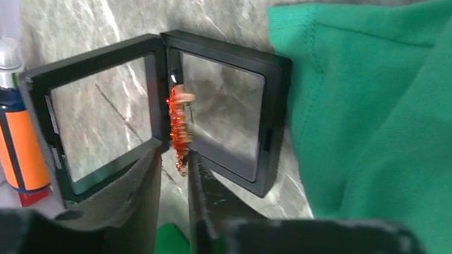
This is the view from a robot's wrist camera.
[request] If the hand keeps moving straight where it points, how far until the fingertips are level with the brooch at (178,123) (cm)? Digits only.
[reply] 1.1
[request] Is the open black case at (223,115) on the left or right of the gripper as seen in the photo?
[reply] right
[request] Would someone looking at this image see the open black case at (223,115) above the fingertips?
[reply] yes
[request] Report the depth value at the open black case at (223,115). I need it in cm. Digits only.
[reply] 16.8
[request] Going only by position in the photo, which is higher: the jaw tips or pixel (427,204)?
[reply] the jaw tips
